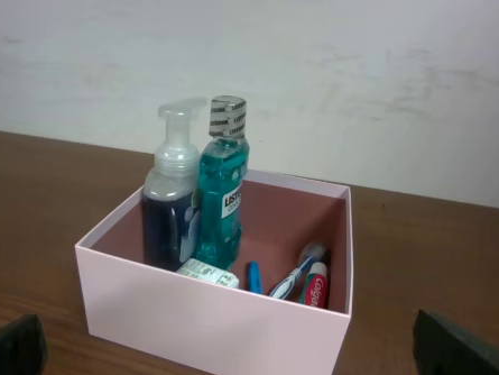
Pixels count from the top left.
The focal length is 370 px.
| left or right from the fingertips to the red toothpaste tube | Right |
| the red toothpaste tube forward distance from tips along the gripper's axis | 0.20 m |
| the teal mouthwash bottle located at (x=224, y=157) ahead of fingertips along the gripper's pointing direction | 0.23 m |
